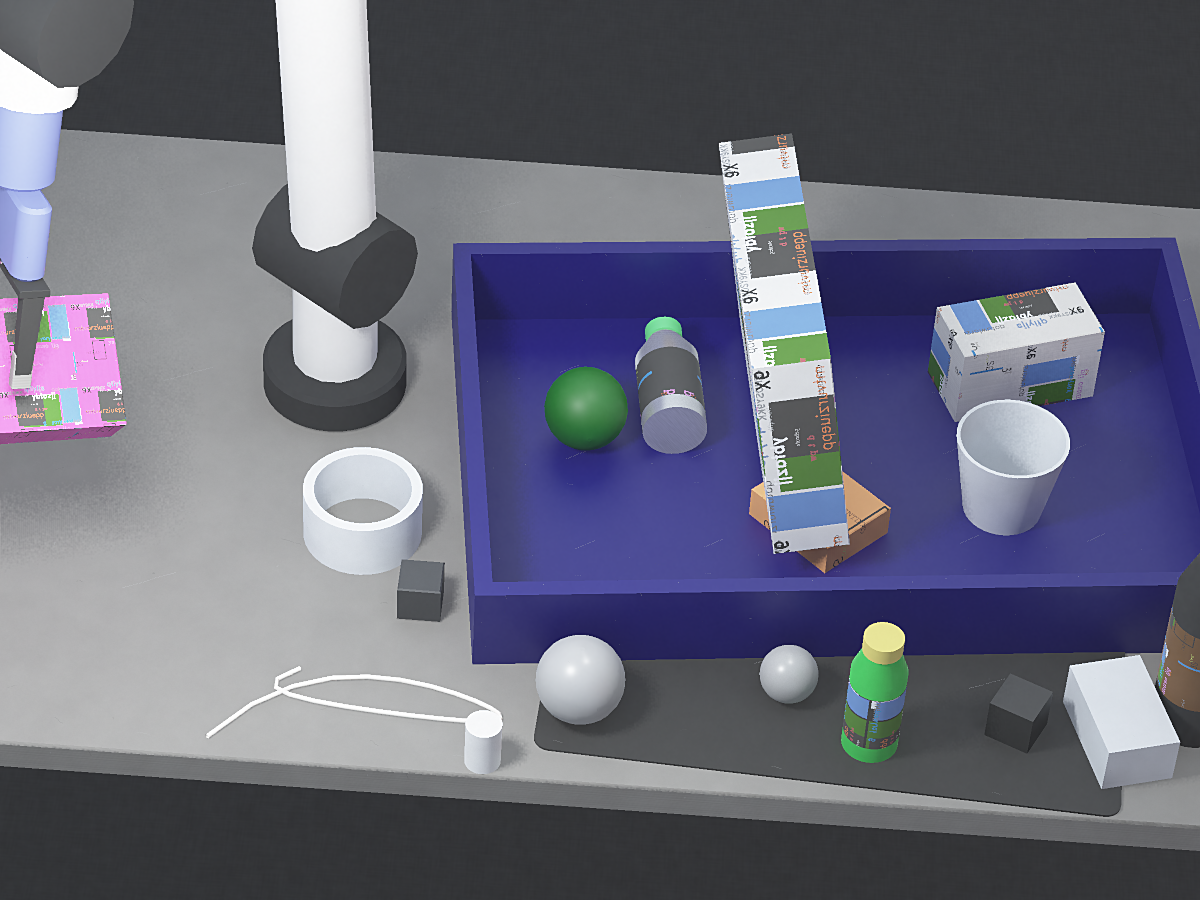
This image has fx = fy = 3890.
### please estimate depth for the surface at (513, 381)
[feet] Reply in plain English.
The distance between the camera and the surface at (513, 381) comes out to 10.4 ft.

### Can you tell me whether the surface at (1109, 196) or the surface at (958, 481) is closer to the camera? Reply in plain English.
Out of the surface at (1109, 196) and the surface at (958, 481), closest to the camera is the surface at (958, 481).

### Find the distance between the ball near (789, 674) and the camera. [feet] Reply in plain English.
The camera is separated from the ball near (789, 674) by 9.5 ft.

